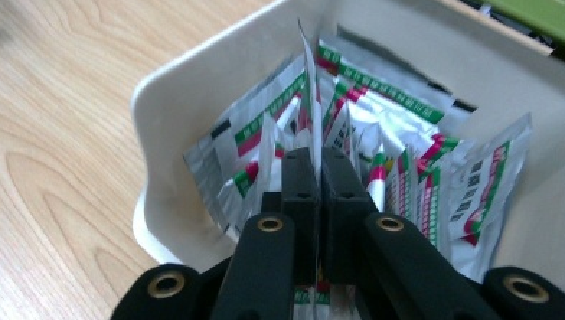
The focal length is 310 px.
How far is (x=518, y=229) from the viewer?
13.1 centimetres

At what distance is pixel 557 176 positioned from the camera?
0.129 metres

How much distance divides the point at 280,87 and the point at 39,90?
0.623 feet

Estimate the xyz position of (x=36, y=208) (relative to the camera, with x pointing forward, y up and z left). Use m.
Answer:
(0.176, -0.028, 0.141)

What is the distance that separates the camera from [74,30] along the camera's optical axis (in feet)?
0.855

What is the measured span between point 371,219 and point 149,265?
14.0cm

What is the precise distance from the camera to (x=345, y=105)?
15.5cm

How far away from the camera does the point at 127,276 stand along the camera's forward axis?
6.47 inches

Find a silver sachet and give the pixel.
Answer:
(307,97)

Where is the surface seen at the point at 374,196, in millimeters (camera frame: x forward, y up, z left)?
(131, -15, -38)

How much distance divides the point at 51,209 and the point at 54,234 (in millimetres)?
16

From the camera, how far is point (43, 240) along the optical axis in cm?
16.7

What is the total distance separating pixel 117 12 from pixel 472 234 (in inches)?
12.63

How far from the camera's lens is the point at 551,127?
0.464ft

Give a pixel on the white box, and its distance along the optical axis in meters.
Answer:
(193, 82), 0.109 meters

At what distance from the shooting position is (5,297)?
15.0 cm

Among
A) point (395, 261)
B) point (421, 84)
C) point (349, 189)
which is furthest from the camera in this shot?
point (421, 84)

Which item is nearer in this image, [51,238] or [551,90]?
[551,90]

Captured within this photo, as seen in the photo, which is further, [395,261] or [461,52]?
[461,52]
